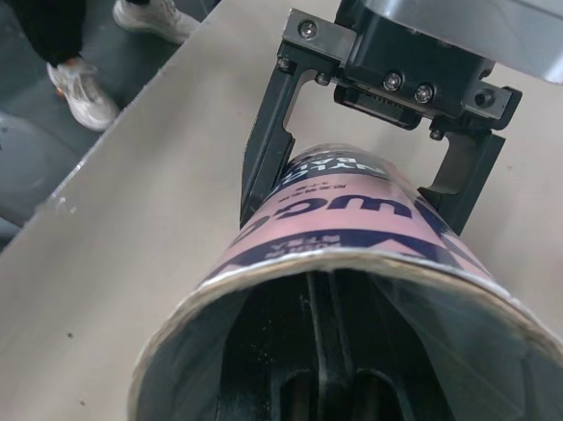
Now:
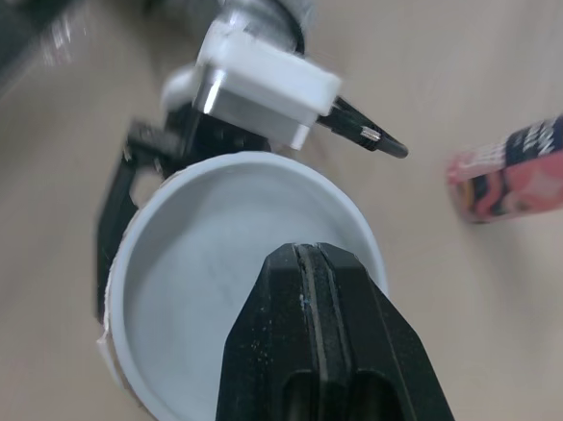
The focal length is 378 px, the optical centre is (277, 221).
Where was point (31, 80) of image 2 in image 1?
[18, 252]
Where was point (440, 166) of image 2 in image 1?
[562, 288]
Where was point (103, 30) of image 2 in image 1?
[102, 182]
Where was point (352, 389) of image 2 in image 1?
on the gripper
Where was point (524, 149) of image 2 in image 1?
out of view
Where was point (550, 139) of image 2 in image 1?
out of view
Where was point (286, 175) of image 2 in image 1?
moved
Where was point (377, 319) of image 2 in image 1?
on the gripper
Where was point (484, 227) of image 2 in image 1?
out of view
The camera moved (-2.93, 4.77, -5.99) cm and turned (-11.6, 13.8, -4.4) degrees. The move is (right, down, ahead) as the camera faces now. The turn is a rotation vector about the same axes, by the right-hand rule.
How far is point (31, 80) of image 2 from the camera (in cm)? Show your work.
In image 1: (18, 252)
Lens distortion: small
With the camera's turn undone = (18, 252) rotated by (11.6, -13.8, 4.4) degrees = (-149, 144)
Shift in x = -149 − 31 = -180 px
Pixels from centre = -149 − 277 = -426 px
Depth = (focal length × move right − pixels from centre × move ahead) ÷ shift = (378 × (-2.93) − (-426) × (-5.99)) ÷ (-180) = (-1107.54 − 2551.74) ÷ (-180) = -3659.28 ÷ (-180) = 20.3 cm
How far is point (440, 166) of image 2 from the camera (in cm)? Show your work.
In image 1: (562, 288)
Lens distortion: small
With the camera's turn undone = (562, 288) rotated by (11.6, -13.8, 4.4) degrees = (433, 222)
Shift in y = 222 − 166 = 56 px
Pixels from centre = 222 − 221 = 1 px
Depth = (focal length × move down − pixels from centre × move ahead) ÷ shift = (378 × 4.77 − 1 × (-5.99)) ÷ 56 = (1803.06 − (-5.99)) ÷ 56 = 1809.05 ÷ 56 = 32.3 cm
